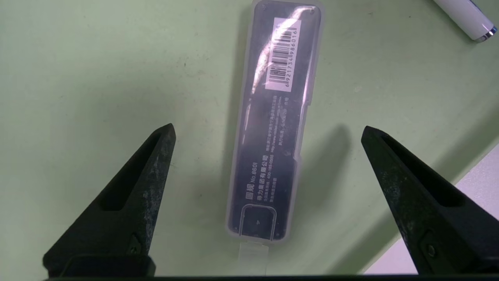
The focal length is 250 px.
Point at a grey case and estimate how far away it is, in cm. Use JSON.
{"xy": [273, 125], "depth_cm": 12.8}
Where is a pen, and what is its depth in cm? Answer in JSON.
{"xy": [468, 18], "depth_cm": 12.2}
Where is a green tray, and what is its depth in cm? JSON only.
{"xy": [78, 78], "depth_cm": 14.5}
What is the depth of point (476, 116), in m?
0.135
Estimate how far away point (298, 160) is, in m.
0.131
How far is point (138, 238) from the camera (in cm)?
8.0
